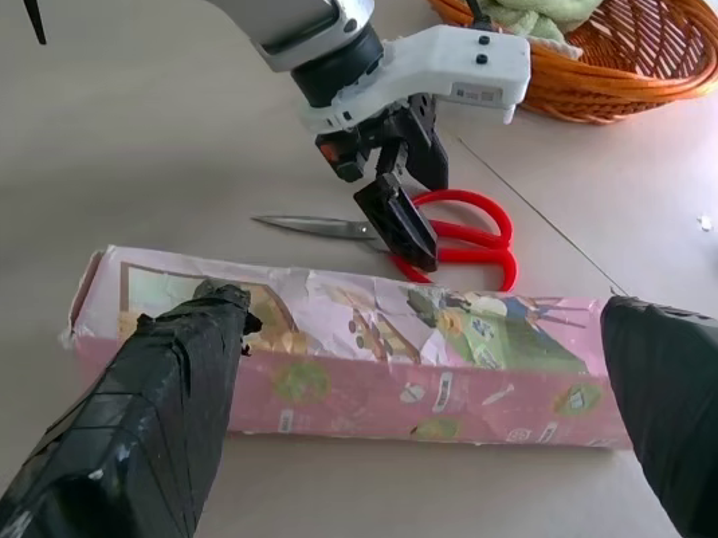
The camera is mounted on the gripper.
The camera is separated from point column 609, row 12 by 481 mm.
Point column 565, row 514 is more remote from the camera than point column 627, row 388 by 155 mm.
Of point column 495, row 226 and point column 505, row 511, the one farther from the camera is point column 495, row 226.
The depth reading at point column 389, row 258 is 317 mm.
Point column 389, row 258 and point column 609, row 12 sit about 353 mm from each other.
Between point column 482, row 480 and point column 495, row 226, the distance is 170 mm.
